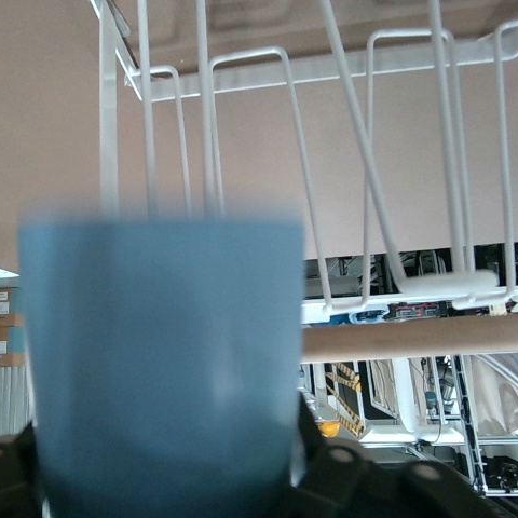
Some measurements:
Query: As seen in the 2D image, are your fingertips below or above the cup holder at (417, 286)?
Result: below
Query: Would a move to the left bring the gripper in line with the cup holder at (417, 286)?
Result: no
